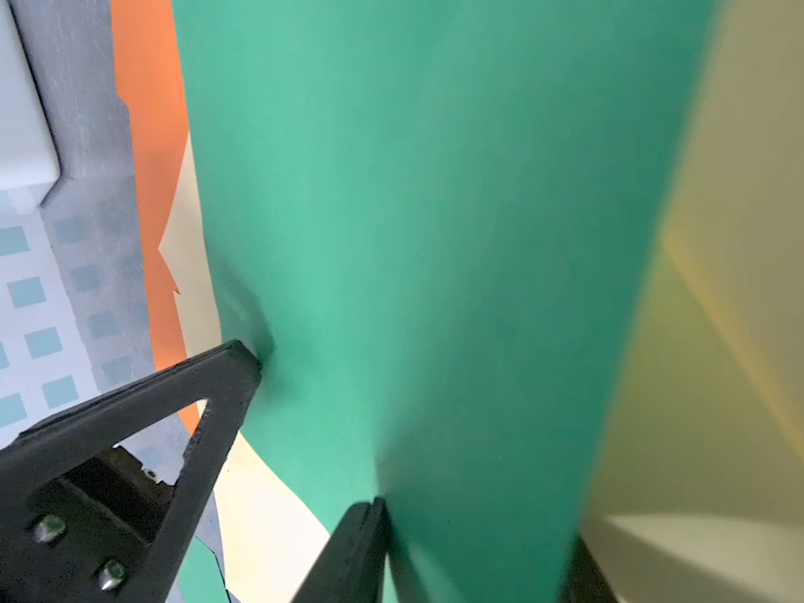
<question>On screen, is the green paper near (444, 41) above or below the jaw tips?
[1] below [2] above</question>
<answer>[2] above</answer>
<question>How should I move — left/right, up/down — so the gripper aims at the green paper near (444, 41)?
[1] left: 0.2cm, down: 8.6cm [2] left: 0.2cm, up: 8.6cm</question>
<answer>[2] left: 0.2cm, up: 8.6cm</answer>
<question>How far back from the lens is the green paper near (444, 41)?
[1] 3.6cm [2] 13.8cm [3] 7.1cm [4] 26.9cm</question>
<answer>[3] 7.1cm</answer>
